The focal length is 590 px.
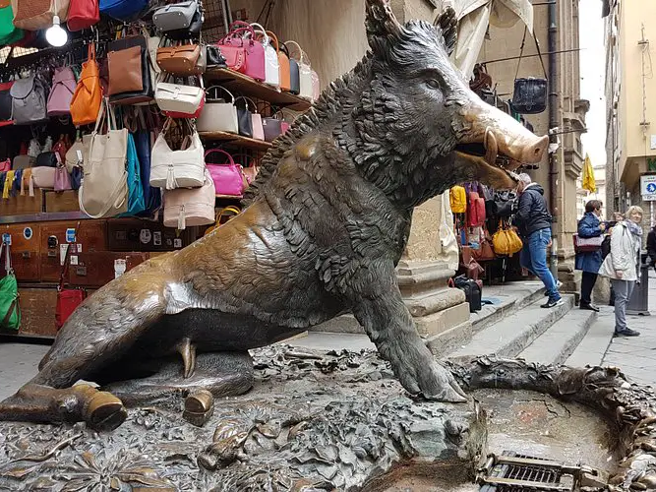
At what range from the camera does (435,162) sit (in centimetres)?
182

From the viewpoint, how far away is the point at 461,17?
478 cm

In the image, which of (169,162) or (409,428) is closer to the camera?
(409,428)

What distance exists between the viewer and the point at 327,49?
5261 mm

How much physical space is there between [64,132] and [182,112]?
2182mm

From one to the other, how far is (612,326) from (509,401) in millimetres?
5746

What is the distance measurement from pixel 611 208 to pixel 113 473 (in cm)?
4116

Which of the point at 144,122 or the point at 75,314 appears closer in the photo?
the point at 75,314

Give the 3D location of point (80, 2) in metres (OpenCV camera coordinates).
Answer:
(-1.65, -1.63, 3.97)

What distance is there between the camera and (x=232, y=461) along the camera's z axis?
1.50m

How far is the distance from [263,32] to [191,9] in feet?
2.38

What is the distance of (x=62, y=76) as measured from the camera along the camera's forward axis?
14.4 feet

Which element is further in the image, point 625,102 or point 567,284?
point 625,102

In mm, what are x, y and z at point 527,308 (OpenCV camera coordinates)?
(2378, 744, 6914)

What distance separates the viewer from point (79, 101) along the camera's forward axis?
4.07 m

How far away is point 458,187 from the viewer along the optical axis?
6.59m

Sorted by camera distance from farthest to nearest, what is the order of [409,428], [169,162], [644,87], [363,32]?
[644,87]
[363,32]
[169,162]
[409,428]

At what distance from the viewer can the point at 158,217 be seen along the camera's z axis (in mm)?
4450

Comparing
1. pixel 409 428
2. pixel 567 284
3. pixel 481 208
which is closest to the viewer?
pixel 409 428

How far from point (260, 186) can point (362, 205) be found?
0.44 m

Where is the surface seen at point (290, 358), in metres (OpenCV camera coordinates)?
(-0.17, 0.51, 2.67)

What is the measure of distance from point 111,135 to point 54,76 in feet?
3.40

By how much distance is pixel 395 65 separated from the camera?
185cm
